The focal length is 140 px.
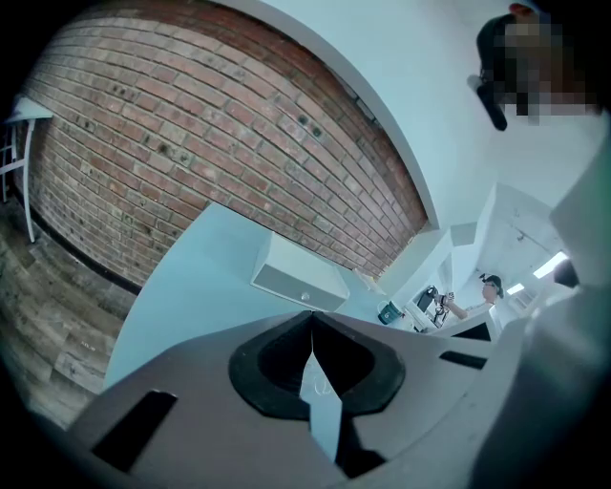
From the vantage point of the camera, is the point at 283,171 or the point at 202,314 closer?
the point at 202,314

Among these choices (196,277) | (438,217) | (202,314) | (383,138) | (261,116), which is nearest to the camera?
(202,314)

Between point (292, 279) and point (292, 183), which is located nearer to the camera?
point (292, 279)

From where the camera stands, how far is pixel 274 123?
414mm

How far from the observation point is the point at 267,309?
26.0cm

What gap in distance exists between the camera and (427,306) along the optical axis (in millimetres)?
1795

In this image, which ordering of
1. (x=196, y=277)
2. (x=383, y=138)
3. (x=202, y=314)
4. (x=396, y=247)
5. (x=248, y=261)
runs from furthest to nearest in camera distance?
(x=396, y=247) → (x=383, y=138) → (x=248, y=261) → (x=196, y=277) → (x=202, y=314)

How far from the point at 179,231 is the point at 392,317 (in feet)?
3.12

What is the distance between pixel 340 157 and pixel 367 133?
175 millimetres

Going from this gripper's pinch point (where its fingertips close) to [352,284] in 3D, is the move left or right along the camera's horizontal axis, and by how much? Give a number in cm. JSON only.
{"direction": "right", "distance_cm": 22.9}

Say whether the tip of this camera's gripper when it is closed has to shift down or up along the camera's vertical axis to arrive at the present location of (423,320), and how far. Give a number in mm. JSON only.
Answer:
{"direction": "down", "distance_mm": 710}

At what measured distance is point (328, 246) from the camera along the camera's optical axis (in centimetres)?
75.9

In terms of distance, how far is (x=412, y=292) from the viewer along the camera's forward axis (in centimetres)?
106.0

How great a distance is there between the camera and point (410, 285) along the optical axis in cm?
96.3

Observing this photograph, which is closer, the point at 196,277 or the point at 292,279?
the point at 196,277

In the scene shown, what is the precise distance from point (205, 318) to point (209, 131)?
1.806 ft

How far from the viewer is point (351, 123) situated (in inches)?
18.92

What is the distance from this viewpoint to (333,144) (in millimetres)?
510

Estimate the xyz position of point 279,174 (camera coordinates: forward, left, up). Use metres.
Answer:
(0.512, 0.104, 0.259)

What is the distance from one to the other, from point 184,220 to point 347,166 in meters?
0.71

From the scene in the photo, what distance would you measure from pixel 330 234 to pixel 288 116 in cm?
54.1

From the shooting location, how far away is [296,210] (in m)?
0.60

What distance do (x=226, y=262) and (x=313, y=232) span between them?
1.494ft

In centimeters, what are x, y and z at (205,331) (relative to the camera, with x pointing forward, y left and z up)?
(15.4, 13.7, -12.2)

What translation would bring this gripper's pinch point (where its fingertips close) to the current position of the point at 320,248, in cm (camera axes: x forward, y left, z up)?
(63.8, -6.2, 2.1)

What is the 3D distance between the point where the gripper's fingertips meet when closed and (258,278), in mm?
201

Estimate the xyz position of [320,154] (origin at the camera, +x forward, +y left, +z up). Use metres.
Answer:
(0.517, -0.053, 0.349)
